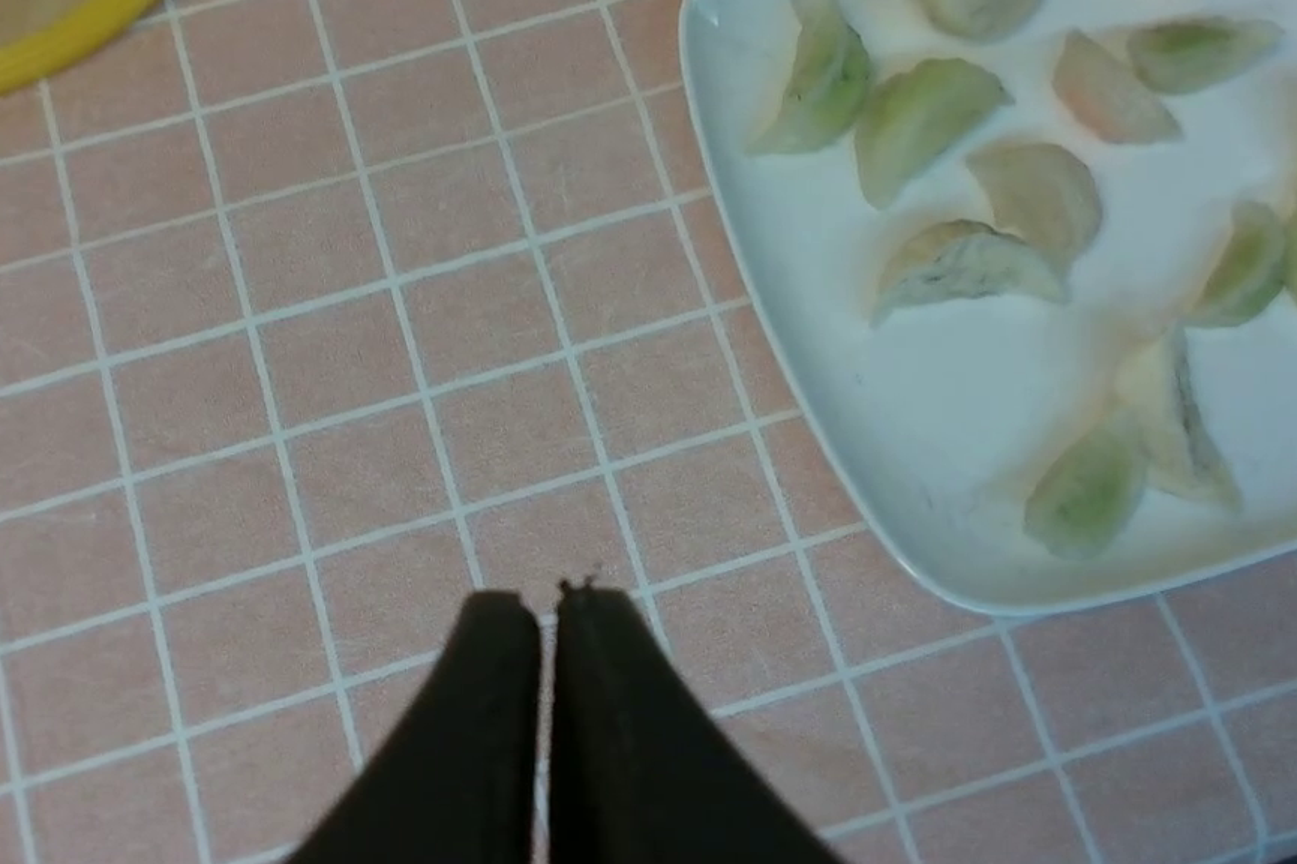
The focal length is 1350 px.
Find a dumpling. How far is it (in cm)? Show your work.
Position in the image: (939, 98)
Opposite edges: (858, 167), (975, 66)
Apparent span = sqrt((975 - 858)^2 + (167 - 66)^2) = 155 px
Real span: about 4.8 cm
Depth = focal length * real span / apparent span = 1350 * 4.8 / 155 = 41.8 cm
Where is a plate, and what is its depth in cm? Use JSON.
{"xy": [952, 398], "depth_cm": 41.0}
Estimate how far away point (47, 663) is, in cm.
39.8
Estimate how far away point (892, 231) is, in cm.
42.7
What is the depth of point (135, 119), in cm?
45.3
